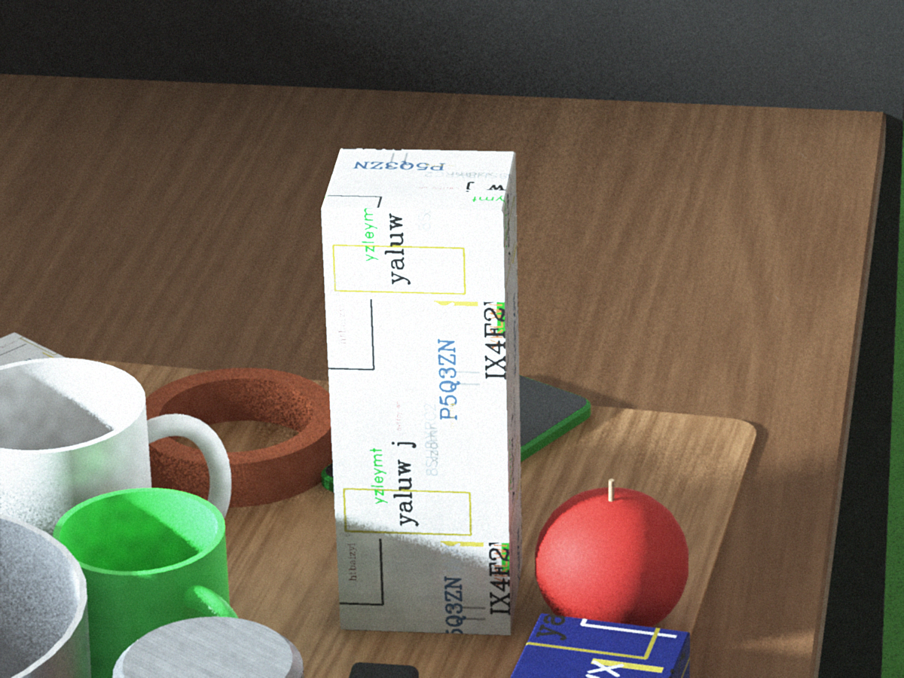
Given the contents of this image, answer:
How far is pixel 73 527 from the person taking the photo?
1474 mm

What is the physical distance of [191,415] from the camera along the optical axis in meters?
1.710

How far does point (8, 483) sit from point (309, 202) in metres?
0.506

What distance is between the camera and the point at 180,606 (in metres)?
1.438

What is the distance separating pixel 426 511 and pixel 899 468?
1864 millimetres

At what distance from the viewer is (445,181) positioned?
1.467 meters

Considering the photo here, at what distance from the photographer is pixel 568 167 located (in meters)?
1.994

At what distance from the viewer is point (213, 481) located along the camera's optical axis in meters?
1.550

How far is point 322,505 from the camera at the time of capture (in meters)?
1.644

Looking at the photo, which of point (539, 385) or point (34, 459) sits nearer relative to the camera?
point (34, 459)

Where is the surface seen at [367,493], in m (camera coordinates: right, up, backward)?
(-0.037, -0.068, -1.508)

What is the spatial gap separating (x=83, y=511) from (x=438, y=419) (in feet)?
0.521

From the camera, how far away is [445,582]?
5.004ft

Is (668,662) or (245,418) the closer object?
(668,662)

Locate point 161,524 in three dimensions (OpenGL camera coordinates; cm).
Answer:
(-12.7, -8.1, -149.4)

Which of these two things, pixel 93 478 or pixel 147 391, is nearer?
pixel 93 478

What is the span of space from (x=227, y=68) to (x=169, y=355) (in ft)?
1.200
